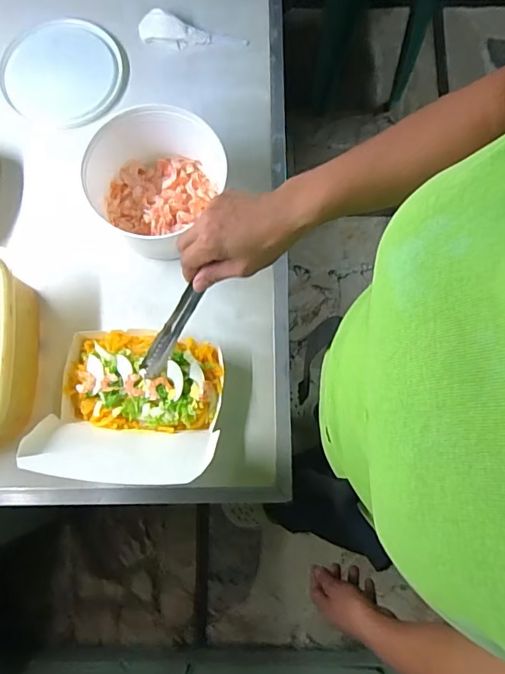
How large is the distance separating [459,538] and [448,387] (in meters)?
0.066

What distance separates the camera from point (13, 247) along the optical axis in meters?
0.602

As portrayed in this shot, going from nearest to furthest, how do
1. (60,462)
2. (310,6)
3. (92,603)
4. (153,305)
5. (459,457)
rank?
(459,457)
(60,462)
(153,305)
(92,603)
(310,6)

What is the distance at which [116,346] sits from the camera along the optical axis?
0.557 meters

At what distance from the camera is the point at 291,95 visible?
1492 mm

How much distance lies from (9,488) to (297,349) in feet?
2.700

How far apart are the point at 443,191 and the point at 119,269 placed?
450 mm

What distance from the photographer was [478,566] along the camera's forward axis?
0.637ft

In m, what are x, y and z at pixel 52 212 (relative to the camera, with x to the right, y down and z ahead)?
(-0.258, -0.161, 0.606)

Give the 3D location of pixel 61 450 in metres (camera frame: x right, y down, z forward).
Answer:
(-0.190, 0.112, 0.466)

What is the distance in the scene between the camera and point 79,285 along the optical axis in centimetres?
61.0

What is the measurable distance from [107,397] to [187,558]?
2.904ft

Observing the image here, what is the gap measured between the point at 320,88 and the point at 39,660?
172.5cm

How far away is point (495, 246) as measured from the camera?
0.213m

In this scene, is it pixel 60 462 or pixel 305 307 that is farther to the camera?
pixel 305 307

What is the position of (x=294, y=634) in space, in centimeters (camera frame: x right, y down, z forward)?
(10.3, 73.2, 115.7)

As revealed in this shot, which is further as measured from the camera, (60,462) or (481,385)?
(60,462)

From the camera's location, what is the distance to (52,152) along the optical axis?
2.075 ft

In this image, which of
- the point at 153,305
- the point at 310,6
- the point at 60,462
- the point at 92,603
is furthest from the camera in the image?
the point at 310,6

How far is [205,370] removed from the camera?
1.797 feet

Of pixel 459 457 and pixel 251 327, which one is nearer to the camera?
pixel 459 457

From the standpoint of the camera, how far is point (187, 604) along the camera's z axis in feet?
3.860
